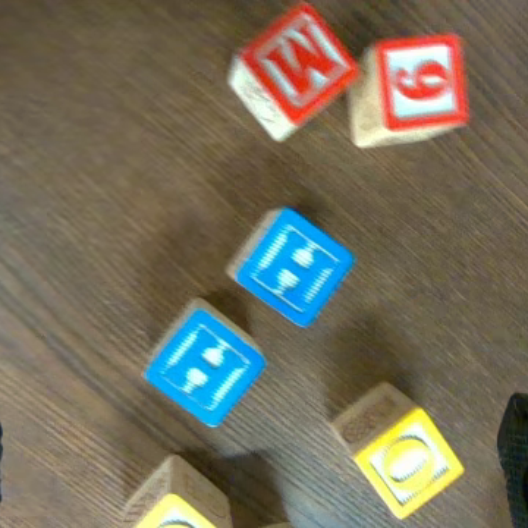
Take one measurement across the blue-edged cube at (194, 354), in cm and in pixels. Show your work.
Actual size ≈ 3.3 cm
Opposite edges: (167, 333), (243, 393)
Size in pixels = sqrt((243 - 167)^2 + (393 - 333)^2) = 97 px
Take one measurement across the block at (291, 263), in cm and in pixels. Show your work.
Actual size ≈ 3.0 cm
Opposite edges: (265, 301), (317, 228)
Size in pixels = sqrt((317 - 265)^2 + (301 - 228)^2) = 90 px
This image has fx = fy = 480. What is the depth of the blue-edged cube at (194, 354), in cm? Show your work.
Depth = focal length * actual size / size in pixels = 480 * 3.3 / 97 = 16.3 cm
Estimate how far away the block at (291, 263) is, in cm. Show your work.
Depth = focal length * actual size / size in pixels = 480 * 3.0 / 90 = 16.0 cm
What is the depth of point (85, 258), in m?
0.182
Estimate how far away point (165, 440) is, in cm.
19.0
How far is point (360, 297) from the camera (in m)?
0.193
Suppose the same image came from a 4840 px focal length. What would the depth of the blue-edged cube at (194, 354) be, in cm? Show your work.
Depth = focal length * actual size / size in pixels = 4840 * 3.3 / 97 = 164.7 cm
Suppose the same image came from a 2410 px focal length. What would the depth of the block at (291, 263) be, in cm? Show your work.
Depth = focal length * actual size / size in pixels = 2410 * 3.0 / 90 = 80.3 cm
